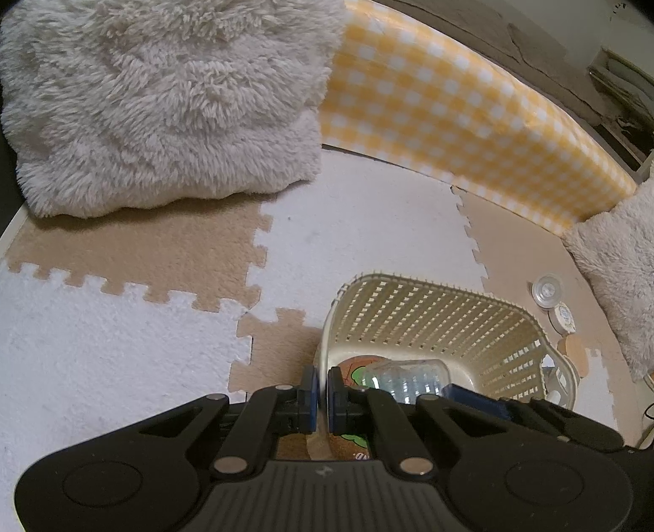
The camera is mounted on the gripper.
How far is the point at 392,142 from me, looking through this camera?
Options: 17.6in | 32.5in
17.6in

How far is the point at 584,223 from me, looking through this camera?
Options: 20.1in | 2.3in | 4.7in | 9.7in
20.1in

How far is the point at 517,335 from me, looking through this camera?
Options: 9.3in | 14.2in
9.3in

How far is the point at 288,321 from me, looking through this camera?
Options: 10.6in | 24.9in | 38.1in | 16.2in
10.6in

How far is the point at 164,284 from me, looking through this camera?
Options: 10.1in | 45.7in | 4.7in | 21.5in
10.1in

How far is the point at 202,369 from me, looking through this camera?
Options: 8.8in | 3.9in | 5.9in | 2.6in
8.8in

